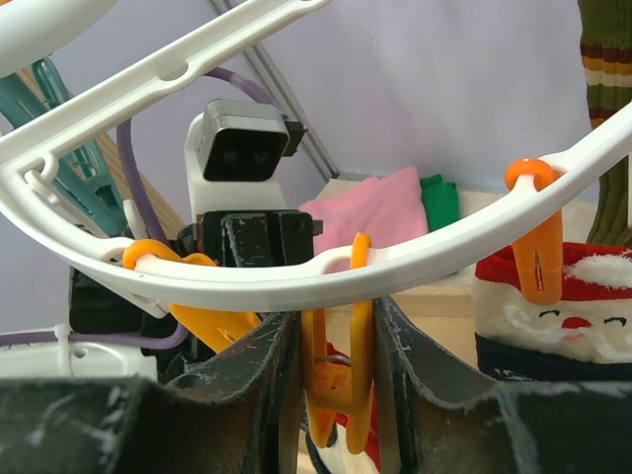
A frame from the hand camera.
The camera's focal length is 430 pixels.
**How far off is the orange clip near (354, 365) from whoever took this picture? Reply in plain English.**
The orange clip near (354, 365) is at a depth of 12.1 centimeters.

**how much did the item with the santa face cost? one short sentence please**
the photo can't tell me what it cost.

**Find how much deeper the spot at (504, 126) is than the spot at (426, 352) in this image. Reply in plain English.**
From the viewpoint, the spot at (504, 126) is farther than the spot at (426, 352) by approximately 49.2 centimeters.

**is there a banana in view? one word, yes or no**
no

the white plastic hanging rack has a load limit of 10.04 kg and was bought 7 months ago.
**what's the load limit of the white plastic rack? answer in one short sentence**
its load limit is 10.04 kg.

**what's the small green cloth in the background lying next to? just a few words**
a pink cloth

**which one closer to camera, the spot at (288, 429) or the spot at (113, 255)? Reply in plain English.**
Of the spot at (288, 429) and the spot at (113, 255), the lower depth value goes to the spot at (288, 429).

